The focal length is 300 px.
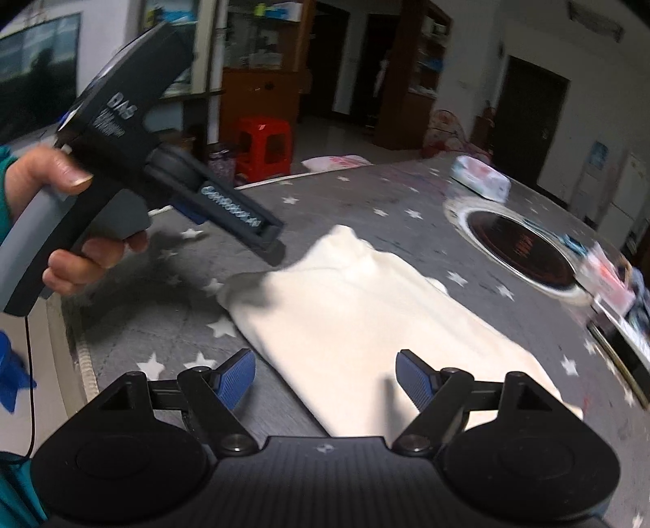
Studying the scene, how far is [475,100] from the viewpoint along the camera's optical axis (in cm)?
322.6

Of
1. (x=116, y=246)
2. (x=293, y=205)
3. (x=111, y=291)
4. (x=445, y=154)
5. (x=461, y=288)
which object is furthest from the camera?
(x=445, y=154)

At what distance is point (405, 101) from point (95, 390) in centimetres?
398.6

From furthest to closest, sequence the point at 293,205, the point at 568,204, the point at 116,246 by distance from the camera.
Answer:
the point at 568,204, the point at 293,205, the point at 116,246

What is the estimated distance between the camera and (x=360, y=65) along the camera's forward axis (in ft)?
12.64

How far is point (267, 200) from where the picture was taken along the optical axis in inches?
15.40

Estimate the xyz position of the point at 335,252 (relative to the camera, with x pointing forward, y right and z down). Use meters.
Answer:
(0.268, 0.010, -0.026)

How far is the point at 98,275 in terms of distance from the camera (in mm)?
149

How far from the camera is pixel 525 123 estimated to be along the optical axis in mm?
3327

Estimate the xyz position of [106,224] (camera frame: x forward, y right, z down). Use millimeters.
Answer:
(147, -134, -35)

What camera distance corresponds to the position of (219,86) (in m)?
1.51

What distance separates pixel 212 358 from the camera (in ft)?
0.64

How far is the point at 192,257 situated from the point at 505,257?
41.8 cm

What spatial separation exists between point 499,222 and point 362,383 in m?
0.47

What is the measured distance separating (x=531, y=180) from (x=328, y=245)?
15.878 feet

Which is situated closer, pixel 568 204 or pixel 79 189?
pixel 79 189

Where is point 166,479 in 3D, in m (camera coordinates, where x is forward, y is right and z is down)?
(0.039, -0.028, 0.035)

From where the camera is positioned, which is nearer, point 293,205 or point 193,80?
point 293,205

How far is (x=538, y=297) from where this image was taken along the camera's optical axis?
0.32 meters

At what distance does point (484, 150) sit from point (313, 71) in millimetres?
2825

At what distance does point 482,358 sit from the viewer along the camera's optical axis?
218 millimetres

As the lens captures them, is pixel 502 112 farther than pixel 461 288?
Yes

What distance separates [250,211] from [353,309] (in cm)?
11.6
